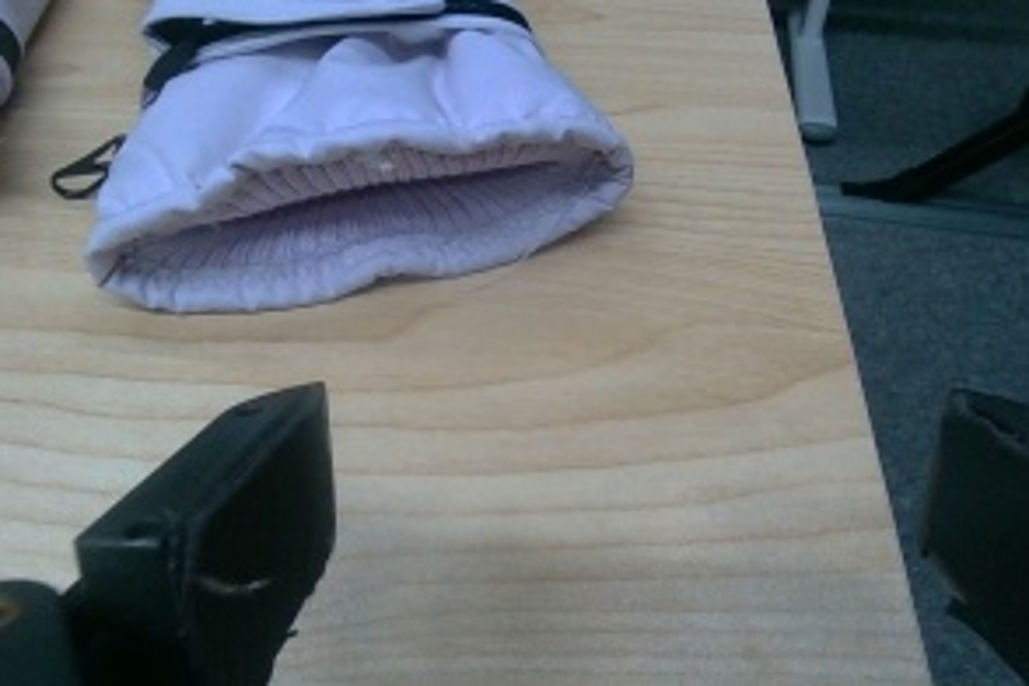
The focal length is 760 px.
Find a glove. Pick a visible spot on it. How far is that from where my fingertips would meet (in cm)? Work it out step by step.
Where the fingertips would meet: at (611, 439), depth ≈ 11.2 cm
Glove: at (365, 145), depth ≈ 15.0 cm
Forward = object depth − fingertip depth = 15.0 − 11.2 = 3.8 cm
Right of the fingertips ≈ -4.6 cm
Down from the fingertips ≈ -5.6 cm
Total distance = √(forward² + right² + down²) = √(3.8² + (-4.6)² + (-5.6)²) = 8.2 cm
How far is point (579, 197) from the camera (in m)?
0.177
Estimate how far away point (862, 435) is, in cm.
15.0
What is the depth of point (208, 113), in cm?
16.2
